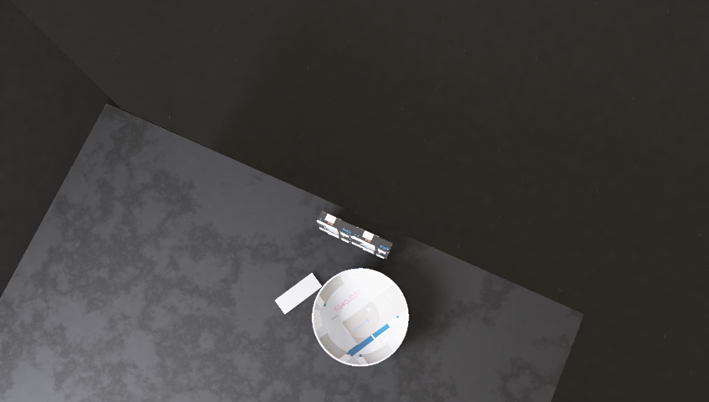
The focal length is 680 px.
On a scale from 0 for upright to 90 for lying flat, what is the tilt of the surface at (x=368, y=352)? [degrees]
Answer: 43
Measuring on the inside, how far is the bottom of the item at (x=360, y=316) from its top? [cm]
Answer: 5.4
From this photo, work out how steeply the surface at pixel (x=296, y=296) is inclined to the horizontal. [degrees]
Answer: 0
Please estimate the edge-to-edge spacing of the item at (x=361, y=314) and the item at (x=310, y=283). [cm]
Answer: 3.1
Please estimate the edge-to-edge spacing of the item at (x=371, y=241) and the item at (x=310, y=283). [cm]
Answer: 7.4
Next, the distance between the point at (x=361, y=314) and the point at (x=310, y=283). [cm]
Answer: 10.2
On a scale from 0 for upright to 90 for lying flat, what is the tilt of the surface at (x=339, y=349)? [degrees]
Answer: 39
